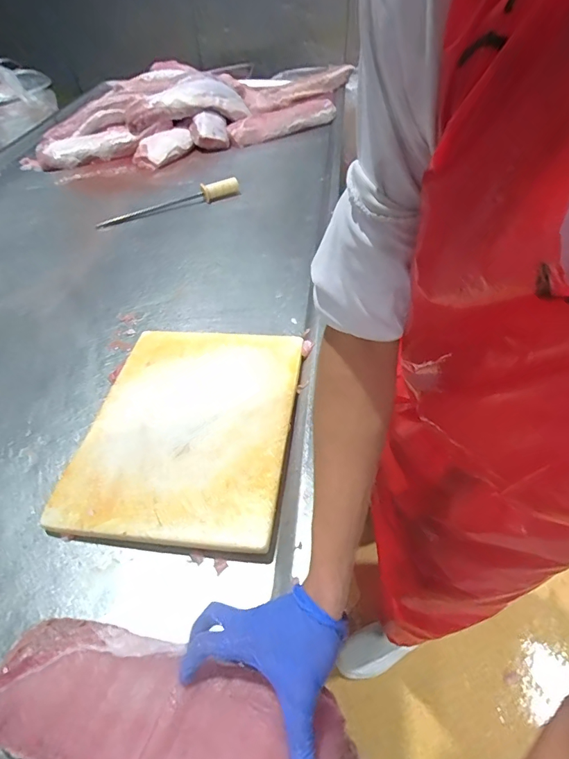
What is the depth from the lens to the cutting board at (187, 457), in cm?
64.8
